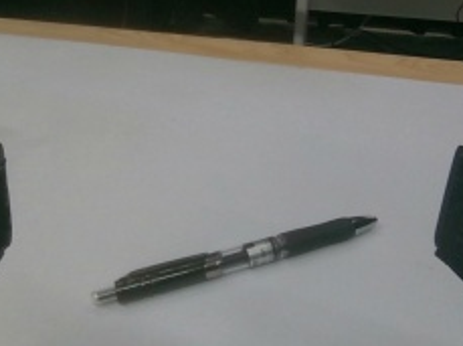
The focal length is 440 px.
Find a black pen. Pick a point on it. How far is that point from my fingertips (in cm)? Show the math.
Where the fingertips would meet: at (211, 163), depth: about 11.2 cm
Black pen: at (184, 272), depth: about 20.9 cm
Ahead = object depth - fingertip depth = 20.9 - 11.2 = 9.7 cm
Right of the fingertips: about -0.5 cm
Down from the fingertips: about 5.7 cm
Total distance = sqrt(ahead^2 + right^2 + down^2) = sqrt(9.7^2 + (-0.5)^2 + 5.7^2) = 11.3 cm
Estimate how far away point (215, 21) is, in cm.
204.3
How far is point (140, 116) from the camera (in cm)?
34.7
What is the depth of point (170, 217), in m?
0.252
